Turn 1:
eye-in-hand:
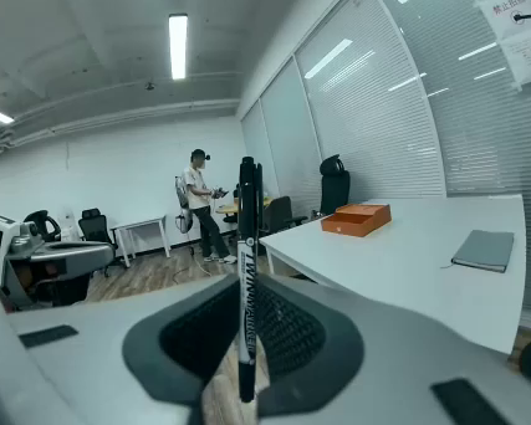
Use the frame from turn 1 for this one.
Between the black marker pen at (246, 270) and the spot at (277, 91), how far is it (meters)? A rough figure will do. approx. 2.6 meters
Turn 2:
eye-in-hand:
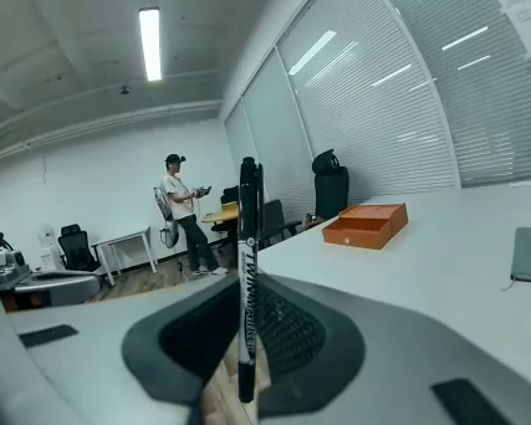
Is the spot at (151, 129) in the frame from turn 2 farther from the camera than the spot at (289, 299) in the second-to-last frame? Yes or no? yes
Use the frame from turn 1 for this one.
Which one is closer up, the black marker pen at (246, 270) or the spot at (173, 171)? the black marker pen at (246, 270)
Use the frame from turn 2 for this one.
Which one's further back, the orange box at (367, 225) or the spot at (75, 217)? the spot at (75, 217)
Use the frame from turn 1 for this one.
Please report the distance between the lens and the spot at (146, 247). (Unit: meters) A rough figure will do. approx. 3.4 meters
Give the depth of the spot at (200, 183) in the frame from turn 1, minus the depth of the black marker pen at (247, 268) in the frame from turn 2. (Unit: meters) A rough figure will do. 2.4 meters
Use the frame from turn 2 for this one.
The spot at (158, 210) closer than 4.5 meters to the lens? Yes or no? yes
